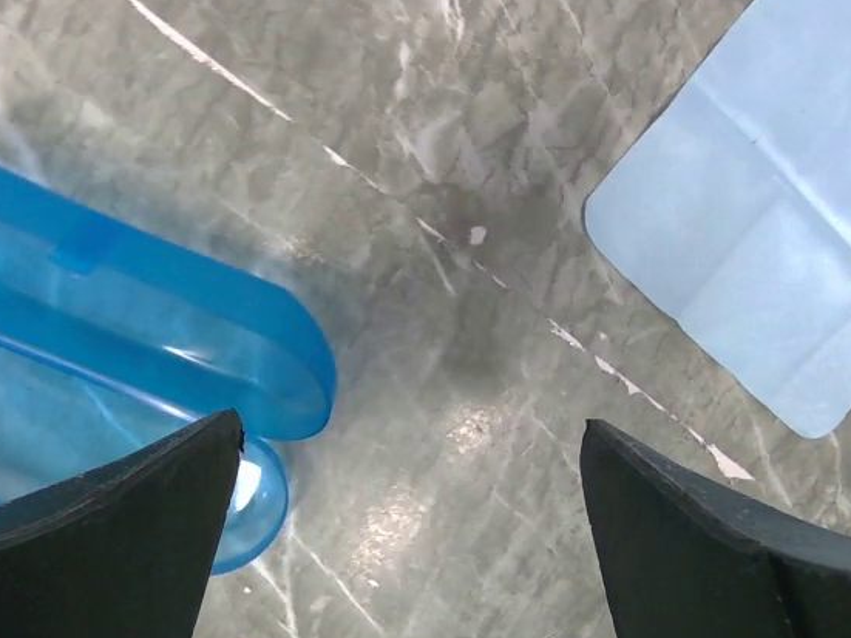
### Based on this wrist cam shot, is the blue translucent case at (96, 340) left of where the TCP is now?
yes

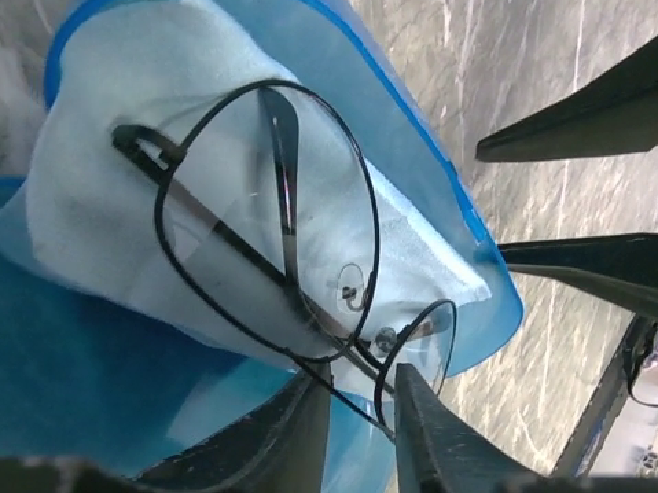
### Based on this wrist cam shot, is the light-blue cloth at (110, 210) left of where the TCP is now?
yes

